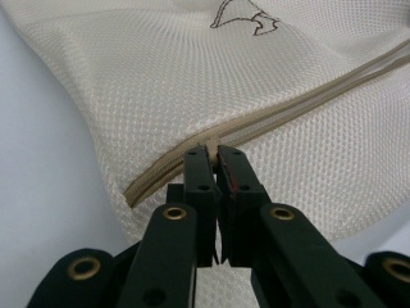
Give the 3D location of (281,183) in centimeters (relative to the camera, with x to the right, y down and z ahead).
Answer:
(4.4, 1.7, 16.6)

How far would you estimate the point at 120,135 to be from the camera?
0.15 metres

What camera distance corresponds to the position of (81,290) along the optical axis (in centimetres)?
5.2

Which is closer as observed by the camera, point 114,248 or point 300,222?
point 300,222

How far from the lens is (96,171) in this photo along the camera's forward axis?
0.604 ft

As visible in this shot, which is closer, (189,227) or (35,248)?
(189,227)

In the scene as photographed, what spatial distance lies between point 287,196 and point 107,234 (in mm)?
108

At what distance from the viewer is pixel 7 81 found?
210 mm

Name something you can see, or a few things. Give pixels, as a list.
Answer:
- zipper [328, 91]

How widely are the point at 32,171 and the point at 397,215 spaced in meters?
0.27

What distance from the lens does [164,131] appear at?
144 mm

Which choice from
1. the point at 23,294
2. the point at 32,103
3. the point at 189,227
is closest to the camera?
the point at 189,227

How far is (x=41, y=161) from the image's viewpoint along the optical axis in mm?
178

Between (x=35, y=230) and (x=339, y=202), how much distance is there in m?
0.18

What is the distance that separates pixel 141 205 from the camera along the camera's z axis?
0.13 meters

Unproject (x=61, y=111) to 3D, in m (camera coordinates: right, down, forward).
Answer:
(-0.110, -0.033, 0.206)

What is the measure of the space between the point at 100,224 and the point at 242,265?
112mm

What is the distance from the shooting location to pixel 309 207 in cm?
17.0
